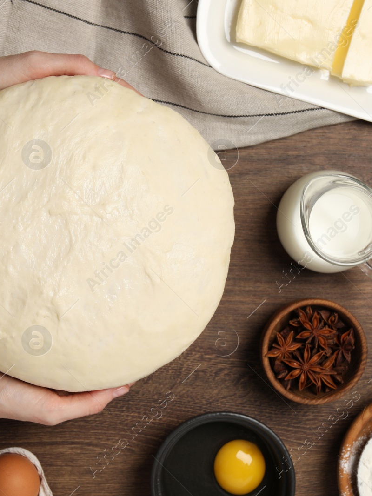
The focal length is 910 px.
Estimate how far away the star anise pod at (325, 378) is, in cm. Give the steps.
Endpoints: (317, 364), (329, 390)
Physical size ≈ 2.3 cm
Apparent size = √((329 − 317)² + (390 − 364)²) = 29 px
Depth = focal length × physical size / apparent size = 910 × 2.3 / 29 = 72.2 cm
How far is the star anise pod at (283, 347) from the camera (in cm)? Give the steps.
Endpoints: (293, 331), (277, 360)
Physical size ≈ 2.7 cm
Apparent size = √((293 − 277)² + (360 − 331)²) = 33 px
Depth = focal length × physical size / apparent size = 910 × 2.7 / 33 = 74.5 cm
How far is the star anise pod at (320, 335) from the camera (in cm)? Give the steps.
Endpoints: (299, 332), (333, 344)
Physical size ≈ 2.9 cm
Apparent size = √((333 − 299)² + (344 − 332)²) = 36 px
Depth = focal length × physical size / apparent size = 910 × 2.9 / 36 = 73.3 cm
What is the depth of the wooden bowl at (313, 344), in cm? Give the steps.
Endpoints: (260, 348), (367, 348)
Physical size ≈ 8.5 cm
Apparent size = 367 − 260 = 107 px
Depth = focal length × physical size / apparent size = 910 × 8.5 / 107 = 72.3 cm
